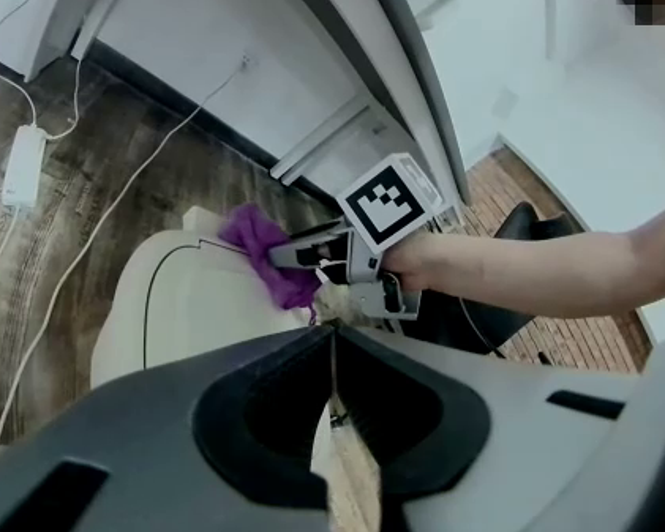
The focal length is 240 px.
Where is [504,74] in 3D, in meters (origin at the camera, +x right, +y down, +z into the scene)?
(1.179, -1.207, 1.058)

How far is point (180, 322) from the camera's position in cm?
18.2

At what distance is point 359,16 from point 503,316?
44.59 inches

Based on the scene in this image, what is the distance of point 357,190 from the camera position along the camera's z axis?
0.198m

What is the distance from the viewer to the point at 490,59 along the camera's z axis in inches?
36.96

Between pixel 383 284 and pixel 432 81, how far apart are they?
323 mm

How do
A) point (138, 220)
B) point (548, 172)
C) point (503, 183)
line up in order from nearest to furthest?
point (138, 220) < point (548, 172) < point (503, 183)

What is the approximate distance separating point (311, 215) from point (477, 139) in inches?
55.60

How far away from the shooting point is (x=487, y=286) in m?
0.204

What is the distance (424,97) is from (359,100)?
0.876m

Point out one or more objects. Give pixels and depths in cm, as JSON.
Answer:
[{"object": "cloth", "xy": [253, 240], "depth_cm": 27.3}, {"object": "bin", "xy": [180, 307], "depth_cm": 18.8}]

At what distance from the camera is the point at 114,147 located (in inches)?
20.56

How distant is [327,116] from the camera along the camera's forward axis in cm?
108.6

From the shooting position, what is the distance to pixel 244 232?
270 mm

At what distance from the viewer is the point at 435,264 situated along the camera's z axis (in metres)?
0.220

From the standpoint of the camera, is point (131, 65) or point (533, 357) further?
point (533, 357)

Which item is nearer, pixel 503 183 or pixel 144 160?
pixel 144 160

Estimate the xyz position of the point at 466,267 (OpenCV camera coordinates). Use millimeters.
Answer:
(124, 5, 208)
